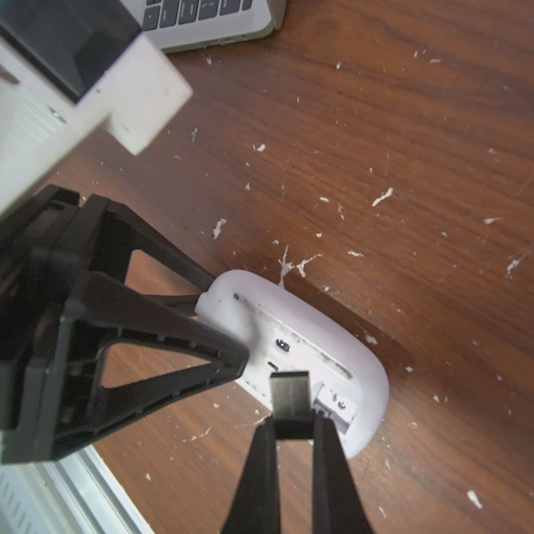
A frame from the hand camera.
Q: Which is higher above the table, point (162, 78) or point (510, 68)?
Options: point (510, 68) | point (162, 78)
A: point (162, 78)
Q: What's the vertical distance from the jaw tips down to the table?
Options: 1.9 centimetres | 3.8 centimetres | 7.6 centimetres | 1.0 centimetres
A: 7.6 centimetres
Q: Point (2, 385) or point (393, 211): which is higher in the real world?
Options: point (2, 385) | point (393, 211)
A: point (2, 385)
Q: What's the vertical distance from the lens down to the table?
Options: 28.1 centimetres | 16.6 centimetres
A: 16.6 centimetres
